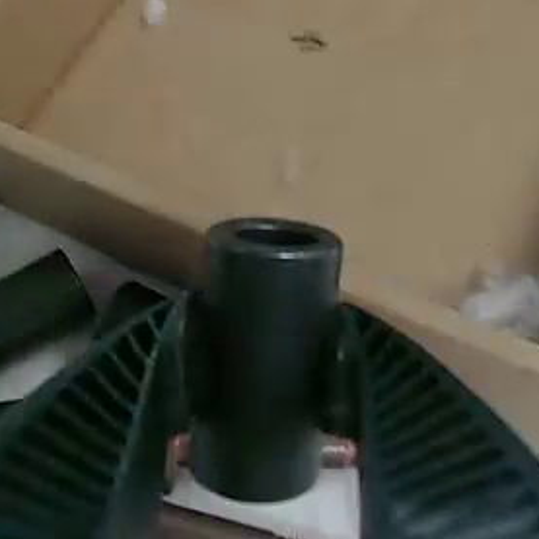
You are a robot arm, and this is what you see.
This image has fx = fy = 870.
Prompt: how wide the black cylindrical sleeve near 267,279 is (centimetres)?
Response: 2.1 cm

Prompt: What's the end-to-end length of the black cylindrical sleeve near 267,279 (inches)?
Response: Somewhere around 1.6 in.

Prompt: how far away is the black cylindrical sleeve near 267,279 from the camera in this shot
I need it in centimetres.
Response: Maybe 11.9 cm.

